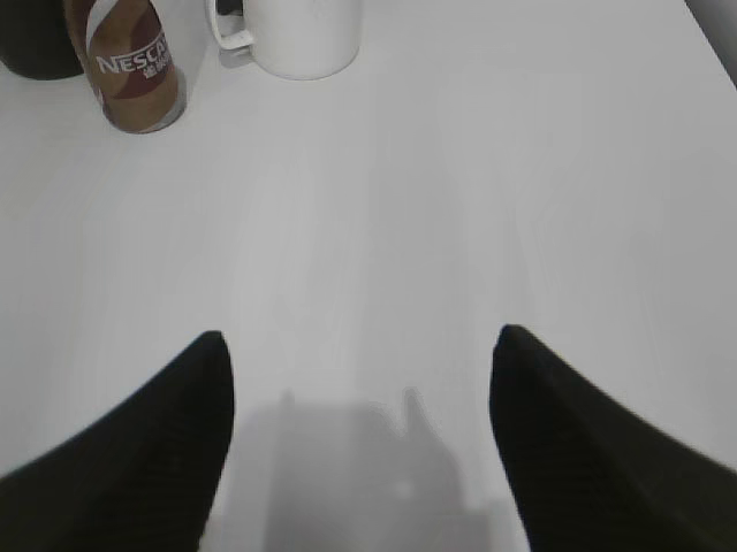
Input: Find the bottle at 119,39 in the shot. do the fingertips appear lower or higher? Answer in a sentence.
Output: The fingertips are lower in the shot.
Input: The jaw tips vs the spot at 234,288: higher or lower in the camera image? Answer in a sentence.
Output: In the camera image, the jaw tips appear lower than the spot at 234,288.
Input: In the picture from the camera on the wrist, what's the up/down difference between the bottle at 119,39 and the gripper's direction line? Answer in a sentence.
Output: In tool coordinates, the vertical delta from the gripper's pointing axis to the bottle at 119,39 is 2.0 inches up.
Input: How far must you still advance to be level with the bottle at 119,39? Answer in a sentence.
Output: Measured along the approach axis, the fingertips are short of the bottle at 119,39 by 10.1 inches.
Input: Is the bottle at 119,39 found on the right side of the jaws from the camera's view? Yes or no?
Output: No
